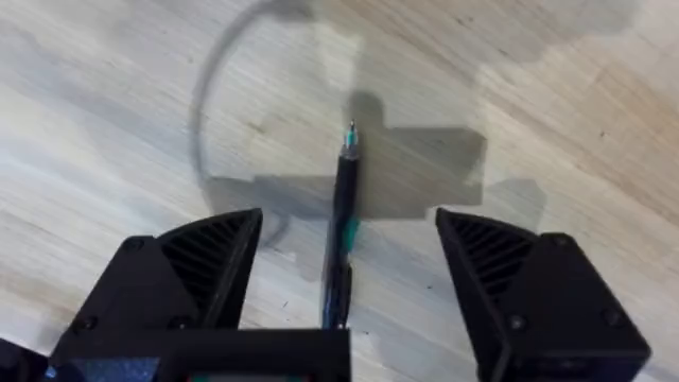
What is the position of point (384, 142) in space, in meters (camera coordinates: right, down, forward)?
(0.021, -0.023, 0.206)

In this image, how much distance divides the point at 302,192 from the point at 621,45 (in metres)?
0.17

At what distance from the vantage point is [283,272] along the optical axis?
0.24 metres

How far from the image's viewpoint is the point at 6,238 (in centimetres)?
24.2

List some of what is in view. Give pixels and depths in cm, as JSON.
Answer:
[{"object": "slim dark pen", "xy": [342, 227], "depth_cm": 21.8}]

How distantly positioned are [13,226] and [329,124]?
0.21 meters

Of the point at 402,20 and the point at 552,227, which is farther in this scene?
the point at 552,227

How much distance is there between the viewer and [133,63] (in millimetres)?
194

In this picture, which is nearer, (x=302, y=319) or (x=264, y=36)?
(x=264, y=36)

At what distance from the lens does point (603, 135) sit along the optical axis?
0.20 meters

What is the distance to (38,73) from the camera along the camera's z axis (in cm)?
19.8

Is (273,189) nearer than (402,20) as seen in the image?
No

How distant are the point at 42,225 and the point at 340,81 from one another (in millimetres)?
202

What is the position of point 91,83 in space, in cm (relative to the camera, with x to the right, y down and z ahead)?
(-13.0, -5.3, 19.9)

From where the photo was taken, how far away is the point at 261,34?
186 mm

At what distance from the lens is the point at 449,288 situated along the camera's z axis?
24.3 cm

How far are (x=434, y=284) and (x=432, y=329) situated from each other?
1.46 inches

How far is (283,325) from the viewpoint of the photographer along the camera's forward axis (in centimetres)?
26.4
